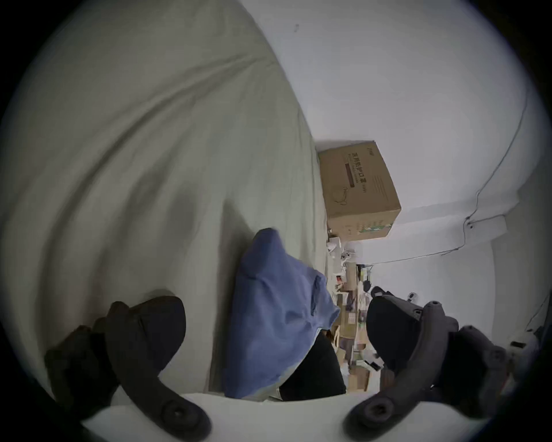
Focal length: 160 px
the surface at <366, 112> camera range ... 836 millimetres
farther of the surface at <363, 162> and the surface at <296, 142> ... The surface at <363, 162>
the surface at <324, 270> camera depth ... 652 millimetres
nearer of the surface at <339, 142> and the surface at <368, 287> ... The surface at <339, 142>
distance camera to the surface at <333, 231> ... 1160 millimetres
